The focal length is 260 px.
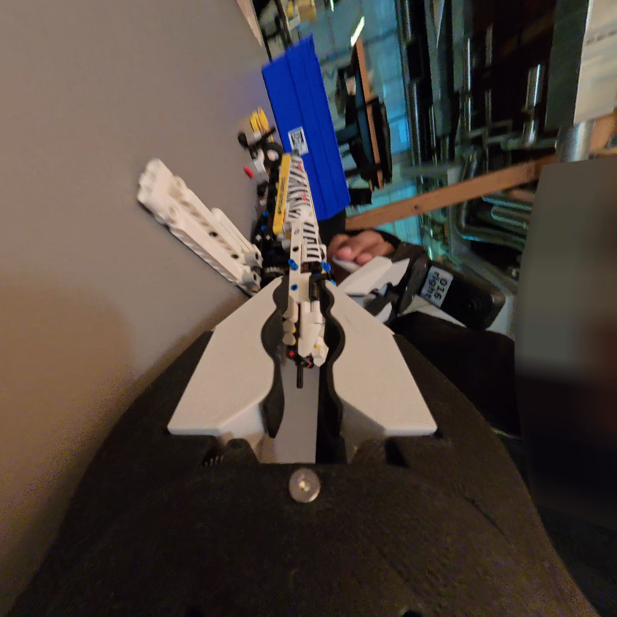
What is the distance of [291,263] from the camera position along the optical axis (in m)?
0.17

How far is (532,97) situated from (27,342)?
3478mm

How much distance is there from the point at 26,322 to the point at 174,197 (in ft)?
0.27

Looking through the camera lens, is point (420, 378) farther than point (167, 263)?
No

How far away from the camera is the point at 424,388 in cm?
7.5

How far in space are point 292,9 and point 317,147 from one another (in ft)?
13.09

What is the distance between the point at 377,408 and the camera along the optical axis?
2.71 inches

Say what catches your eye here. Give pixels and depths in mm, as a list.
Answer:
- white beam assembly (193, 217): 134 mm
- grey table (100, 167): 96 mm
- small yellow-black build (260, 140): 297 mm
- blue bin (303, 127): 492 mm

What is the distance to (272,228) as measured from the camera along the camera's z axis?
20.3 cm

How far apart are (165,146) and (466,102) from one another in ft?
16.38

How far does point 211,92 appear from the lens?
0.22m

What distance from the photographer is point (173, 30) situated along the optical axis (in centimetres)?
17.7

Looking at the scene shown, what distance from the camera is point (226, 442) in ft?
0.21

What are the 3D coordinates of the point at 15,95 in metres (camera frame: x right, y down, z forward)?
(-0.083, -0.061, 0.074)

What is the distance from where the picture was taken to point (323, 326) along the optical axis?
0.615 ft

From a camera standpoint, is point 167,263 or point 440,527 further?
point 167,263

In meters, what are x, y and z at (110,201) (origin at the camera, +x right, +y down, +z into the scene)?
(-0.074, -0.040, 0.097)

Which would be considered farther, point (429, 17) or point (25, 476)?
point (429, 17)
